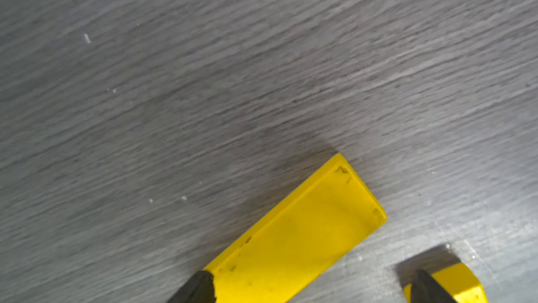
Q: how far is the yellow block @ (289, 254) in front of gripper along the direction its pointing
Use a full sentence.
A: Counting only the direction the gripper points, the yellow block @ (289, 254) is ahead of the jaw tips by 1 cm.
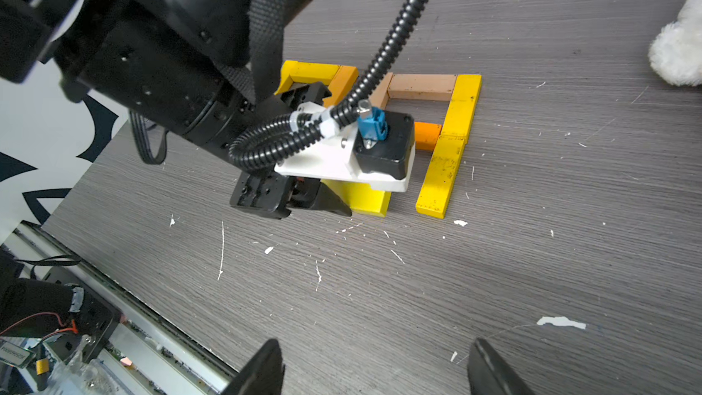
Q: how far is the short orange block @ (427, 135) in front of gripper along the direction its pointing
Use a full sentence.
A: Counting only the direction the gripper points, the short orange block @ (427, 135) is ahead of the jaw tips by 25 cm.
